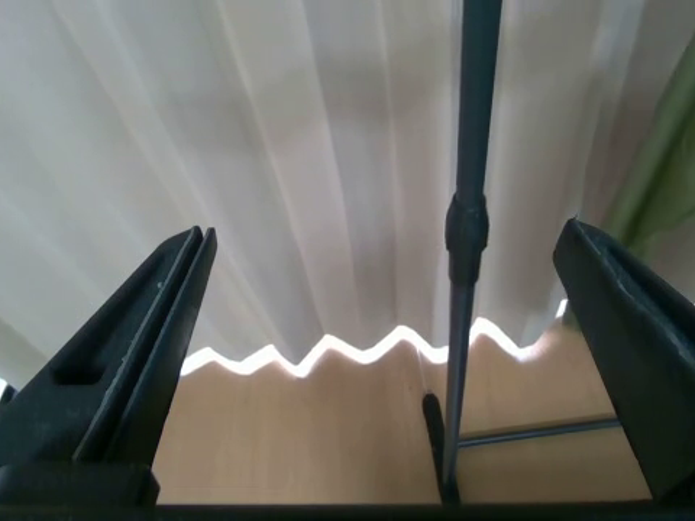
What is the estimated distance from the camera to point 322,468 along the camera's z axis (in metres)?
0.99

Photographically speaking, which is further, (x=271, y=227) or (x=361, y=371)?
(x=361, y=371)

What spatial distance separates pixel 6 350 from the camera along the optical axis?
1.09m

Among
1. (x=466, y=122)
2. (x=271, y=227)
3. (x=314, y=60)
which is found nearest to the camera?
(x=466, y=122)

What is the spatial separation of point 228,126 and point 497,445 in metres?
0.78

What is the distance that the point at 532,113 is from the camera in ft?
2.26

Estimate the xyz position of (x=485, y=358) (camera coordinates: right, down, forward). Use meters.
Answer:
(0.315, 0.224, 1.083)

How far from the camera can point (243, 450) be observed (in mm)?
1048

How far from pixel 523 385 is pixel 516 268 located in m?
0.27

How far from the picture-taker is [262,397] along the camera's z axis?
3.688 ft

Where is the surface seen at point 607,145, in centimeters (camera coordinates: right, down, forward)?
(40.6, -18.1, 73.8)

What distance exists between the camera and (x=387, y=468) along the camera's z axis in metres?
0.97

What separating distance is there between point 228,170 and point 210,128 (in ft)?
0.25

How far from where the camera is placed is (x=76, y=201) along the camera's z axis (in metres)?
0.77

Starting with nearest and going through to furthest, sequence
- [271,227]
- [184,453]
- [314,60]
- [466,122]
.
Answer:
[466,122], [314,60], [271,227], [184,453]

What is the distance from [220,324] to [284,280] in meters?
0.22

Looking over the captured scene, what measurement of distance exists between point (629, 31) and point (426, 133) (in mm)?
289

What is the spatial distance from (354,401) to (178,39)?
2.634 feet

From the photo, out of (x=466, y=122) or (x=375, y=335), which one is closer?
(x=466, y=122)

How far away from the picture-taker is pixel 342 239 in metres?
0.87

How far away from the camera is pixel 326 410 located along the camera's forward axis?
107.4 cm

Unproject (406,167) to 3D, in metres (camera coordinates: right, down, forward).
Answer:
(0.092, -0.149, 0.755)

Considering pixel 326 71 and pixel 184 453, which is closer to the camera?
pixel 326 71
